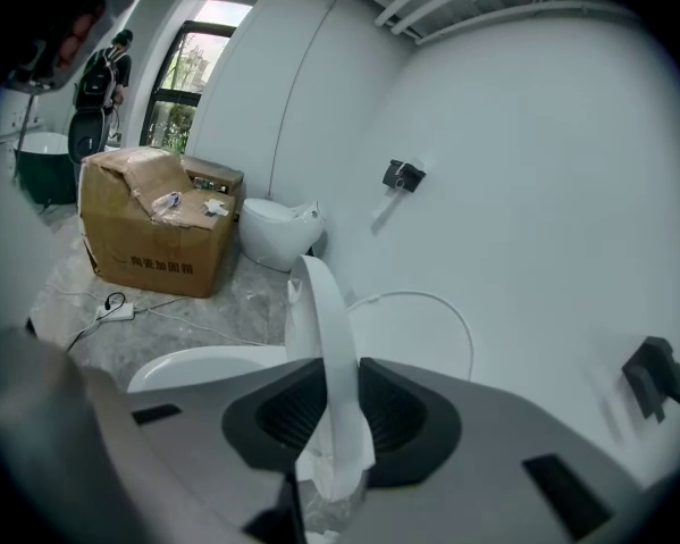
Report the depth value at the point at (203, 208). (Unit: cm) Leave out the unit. 77.3
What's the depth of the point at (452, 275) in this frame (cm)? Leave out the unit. 53.1
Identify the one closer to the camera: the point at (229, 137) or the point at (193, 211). point at (193, 211)
